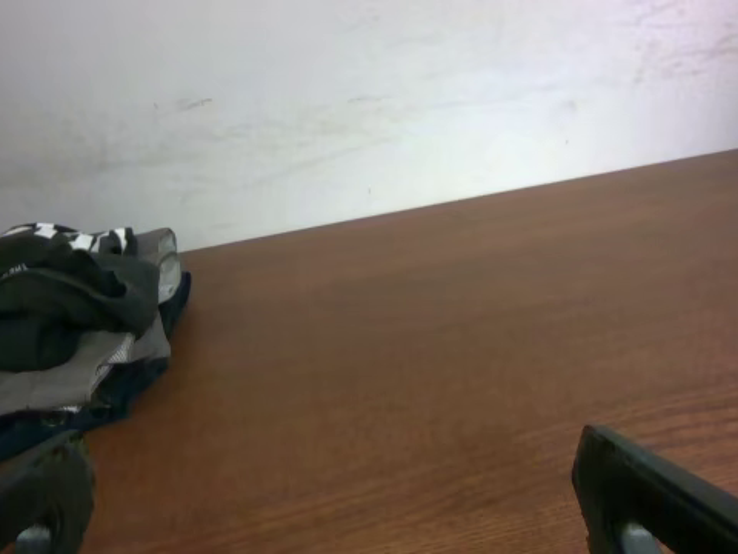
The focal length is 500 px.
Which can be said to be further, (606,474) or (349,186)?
(349,186)

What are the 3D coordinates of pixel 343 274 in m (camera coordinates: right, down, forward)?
(-0.027, -0.002, 0.515)

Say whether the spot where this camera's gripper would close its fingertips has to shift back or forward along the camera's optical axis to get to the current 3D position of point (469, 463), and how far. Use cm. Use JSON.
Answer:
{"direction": "forward", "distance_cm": 20.4}

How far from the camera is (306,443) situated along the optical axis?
1.057 ft

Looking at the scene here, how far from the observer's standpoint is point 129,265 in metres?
0.371

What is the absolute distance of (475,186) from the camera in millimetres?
657

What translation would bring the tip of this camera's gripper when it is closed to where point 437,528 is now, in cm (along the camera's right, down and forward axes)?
(4.3, 9.8, 16.9)

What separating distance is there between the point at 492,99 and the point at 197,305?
0.418m

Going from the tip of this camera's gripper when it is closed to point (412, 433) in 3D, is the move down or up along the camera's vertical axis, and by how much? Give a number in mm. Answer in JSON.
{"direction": "down", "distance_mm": 66}

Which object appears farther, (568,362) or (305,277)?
(305,277)

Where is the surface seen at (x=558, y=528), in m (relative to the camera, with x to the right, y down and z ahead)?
(0.097, 0.129, 0.260)

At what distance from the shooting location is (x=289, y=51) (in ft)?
1.744

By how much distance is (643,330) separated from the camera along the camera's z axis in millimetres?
394

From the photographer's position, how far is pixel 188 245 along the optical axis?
0.602 meters

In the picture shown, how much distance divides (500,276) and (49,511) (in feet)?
1.457

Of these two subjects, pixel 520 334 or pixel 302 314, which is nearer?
pixel 520 334

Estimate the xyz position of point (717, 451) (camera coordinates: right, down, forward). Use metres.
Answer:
(0.196, 0.099, 0.293)

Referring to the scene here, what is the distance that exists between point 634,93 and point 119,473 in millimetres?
699

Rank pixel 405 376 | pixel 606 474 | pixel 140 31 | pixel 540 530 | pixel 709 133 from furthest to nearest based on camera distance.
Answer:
1. pixel 709 133
2. pixel 140 31
3. pixel 405 376
4. pixel 540 530
5. pixel 606 474

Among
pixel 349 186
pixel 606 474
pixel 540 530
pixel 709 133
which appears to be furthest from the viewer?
pixel 709 133

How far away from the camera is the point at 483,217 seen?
0.600 m

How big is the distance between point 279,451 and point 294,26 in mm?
429

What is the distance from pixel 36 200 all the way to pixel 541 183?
621 mm

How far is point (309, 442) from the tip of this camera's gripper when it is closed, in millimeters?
241

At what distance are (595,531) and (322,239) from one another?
1.699 feet

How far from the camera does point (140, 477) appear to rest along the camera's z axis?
12.07 inches

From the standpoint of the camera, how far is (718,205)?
57.3cm
